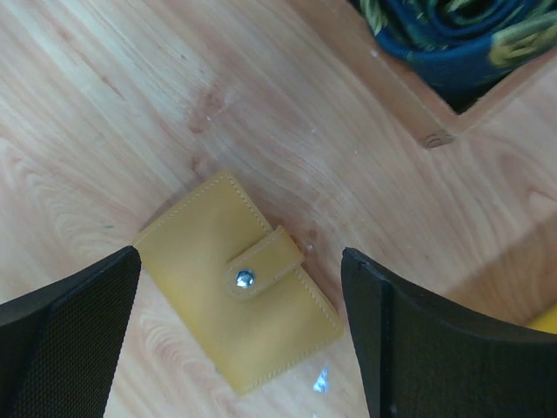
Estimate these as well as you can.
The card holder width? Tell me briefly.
The card holder is roughly 105 mm across.
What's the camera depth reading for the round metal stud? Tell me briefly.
Seen from the camera, the round metal stud lies at a depth of 189 mm.
